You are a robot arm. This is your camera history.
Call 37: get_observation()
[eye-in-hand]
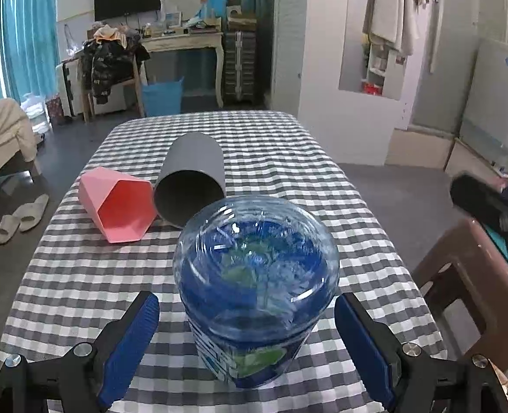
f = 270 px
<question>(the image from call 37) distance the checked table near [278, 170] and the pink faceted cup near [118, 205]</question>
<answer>About 211 millimetres.</answer>
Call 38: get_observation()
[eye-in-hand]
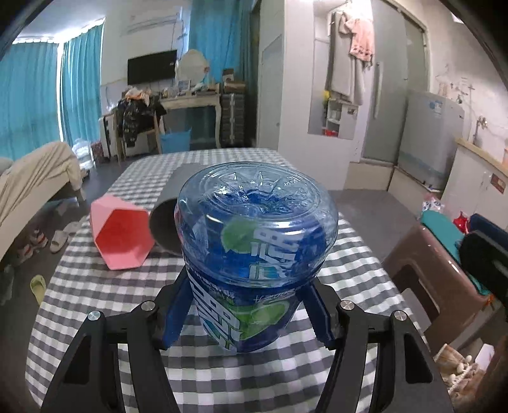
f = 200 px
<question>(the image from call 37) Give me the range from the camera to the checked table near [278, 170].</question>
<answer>About 363 millimetres.</answer>
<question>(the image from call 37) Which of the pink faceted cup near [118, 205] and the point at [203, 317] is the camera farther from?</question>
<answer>The pink faceted cup near [118, 205].</answer>
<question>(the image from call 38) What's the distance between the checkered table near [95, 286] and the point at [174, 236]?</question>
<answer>About 106 millimetres.</answer>
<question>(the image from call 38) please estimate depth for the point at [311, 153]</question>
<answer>About 1272 millimetres.</answer>
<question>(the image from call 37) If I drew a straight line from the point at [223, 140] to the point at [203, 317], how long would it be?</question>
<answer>About 387 millimetres.</answer>
